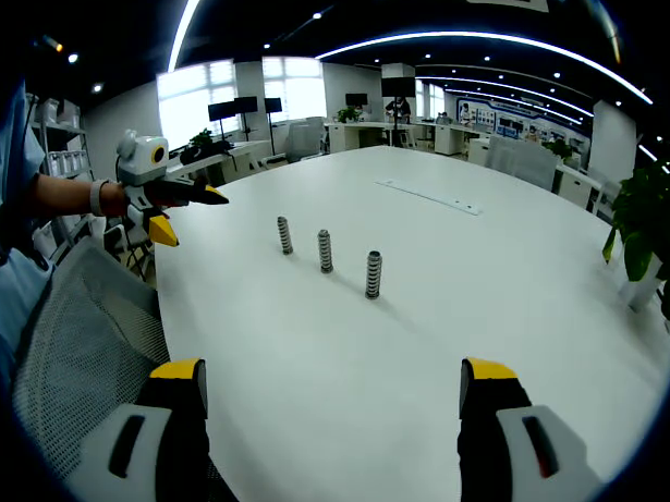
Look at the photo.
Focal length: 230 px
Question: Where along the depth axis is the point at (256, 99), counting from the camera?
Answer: approx. 375.3 centimeters

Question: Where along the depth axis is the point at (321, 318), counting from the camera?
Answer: approx. 24.2 centimeters

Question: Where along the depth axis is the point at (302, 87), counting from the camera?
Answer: approx. 434.9 centimeters

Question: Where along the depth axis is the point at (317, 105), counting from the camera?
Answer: approx. 476.7 centimeters

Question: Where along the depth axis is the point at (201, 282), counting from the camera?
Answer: approx. 30.3 centimeters

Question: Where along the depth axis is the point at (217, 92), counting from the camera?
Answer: approx. 330.6 centimeters

